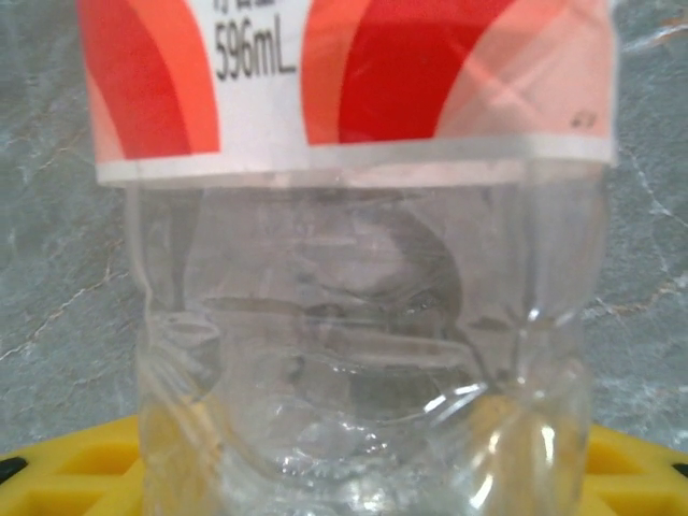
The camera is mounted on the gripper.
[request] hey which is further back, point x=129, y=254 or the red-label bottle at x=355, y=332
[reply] Of point x=129, y=254 and the red-label bottle at x=355, y=332, the more remote from the camera is point x=129, y=254.
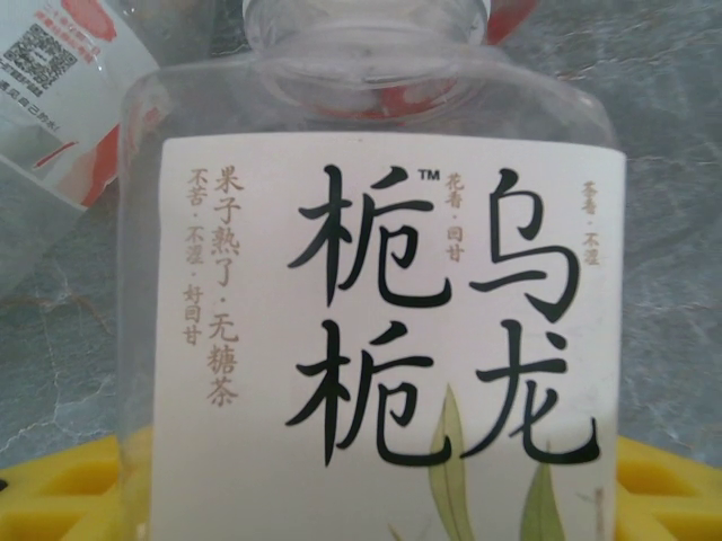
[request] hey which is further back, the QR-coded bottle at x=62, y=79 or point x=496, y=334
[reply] Of the QR-coded bottle at x=62, y=79 and point x=496, y=334, the more remote from the camera is the QR-coded bottle at x=62, y=79.
